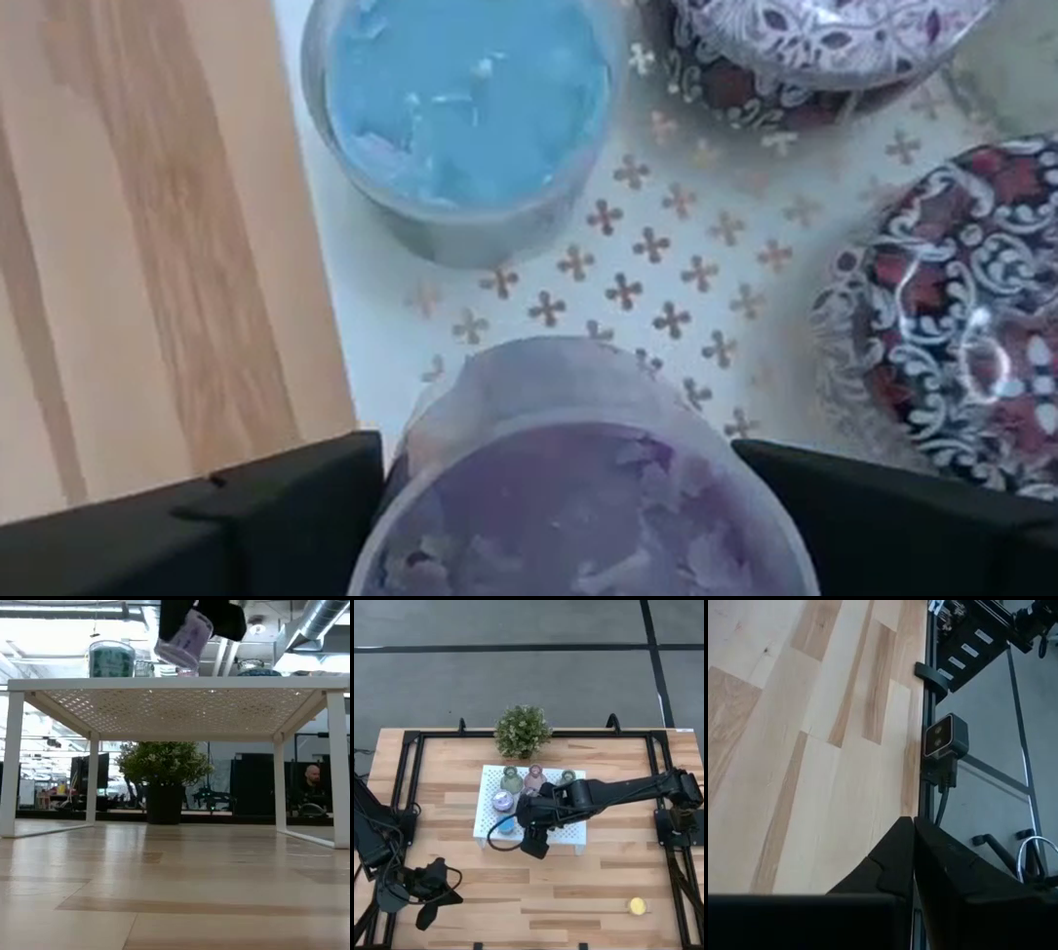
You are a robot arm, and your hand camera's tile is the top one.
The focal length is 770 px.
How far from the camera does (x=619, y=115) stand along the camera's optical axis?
0.166 metres

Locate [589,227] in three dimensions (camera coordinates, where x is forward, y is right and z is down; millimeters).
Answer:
(161, 12, -15)

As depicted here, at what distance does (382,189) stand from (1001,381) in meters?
0.097

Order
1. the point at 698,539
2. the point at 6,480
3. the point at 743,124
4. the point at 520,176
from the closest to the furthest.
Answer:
the point at 698,539 → the point at 520,176 → the point at 743,124 → the point at 6,480

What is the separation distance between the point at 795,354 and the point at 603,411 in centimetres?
9.1

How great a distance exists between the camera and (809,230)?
0.531 feet

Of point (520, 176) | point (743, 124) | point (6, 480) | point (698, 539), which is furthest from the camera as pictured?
point (6, 480)

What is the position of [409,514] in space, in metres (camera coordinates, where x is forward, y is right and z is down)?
(0.078, -0.012, 0.022)

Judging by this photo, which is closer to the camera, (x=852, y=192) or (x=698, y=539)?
(x=698, y=539)

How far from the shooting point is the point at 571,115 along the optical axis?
12.6cm

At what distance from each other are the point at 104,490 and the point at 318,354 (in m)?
0.104

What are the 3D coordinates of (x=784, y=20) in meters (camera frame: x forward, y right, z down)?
(0.127, 0.040, -0.044)

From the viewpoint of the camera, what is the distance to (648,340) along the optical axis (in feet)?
0.514

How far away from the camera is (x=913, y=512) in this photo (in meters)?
0.074

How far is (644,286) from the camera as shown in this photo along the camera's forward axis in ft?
0.521

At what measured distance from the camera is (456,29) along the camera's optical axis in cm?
12.7

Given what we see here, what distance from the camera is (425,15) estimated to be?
127 mm

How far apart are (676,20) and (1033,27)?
0.082 meters

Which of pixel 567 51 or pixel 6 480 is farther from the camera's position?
pixel 6 480

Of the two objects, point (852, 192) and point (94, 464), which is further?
point (94, 464)

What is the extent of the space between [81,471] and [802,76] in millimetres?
306

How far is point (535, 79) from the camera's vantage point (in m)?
0.127

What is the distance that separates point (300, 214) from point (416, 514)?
26.8 cm
